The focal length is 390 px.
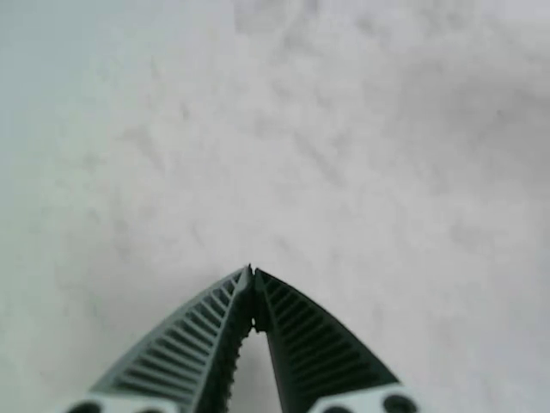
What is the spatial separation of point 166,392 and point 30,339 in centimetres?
11.1

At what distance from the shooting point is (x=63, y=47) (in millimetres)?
186

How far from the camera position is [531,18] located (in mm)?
132

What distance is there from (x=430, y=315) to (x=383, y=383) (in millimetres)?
49

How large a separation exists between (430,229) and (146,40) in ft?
0.465

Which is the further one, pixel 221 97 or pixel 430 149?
pixel 221 97

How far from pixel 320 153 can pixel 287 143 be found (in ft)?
0.044

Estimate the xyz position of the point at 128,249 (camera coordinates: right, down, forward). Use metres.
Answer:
(-0.055, 0.019, 0.156)

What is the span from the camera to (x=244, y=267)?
0.130 metres

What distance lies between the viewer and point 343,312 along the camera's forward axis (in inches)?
5.20

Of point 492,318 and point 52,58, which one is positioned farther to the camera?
point 52,58

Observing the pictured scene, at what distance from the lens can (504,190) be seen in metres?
0.126

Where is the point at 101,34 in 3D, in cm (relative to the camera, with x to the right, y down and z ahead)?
(-7.6, -7.7, 18.1)

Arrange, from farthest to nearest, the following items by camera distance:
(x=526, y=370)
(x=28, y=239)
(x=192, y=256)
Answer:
1. (x=28, y=239)
2. (x=192, y=256)
3. (x=526, y=370)

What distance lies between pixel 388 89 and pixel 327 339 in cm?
9.0

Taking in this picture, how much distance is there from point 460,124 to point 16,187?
0.184 metres

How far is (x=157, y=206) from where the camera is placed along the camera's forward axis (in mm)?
157

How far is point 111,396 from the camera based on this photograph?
78 millimetres

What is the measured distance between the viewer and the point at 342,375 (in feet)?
0.292

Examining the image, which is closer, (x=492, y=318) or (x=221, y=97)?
(x=492, y=318)

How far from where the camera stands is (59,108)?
17.9 cm

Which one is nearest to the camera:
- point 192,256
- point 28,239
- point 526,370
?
point 526,370

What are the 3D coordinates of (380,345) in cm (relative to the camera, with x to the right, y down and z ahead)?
(3.7, 4.7, 12.8)
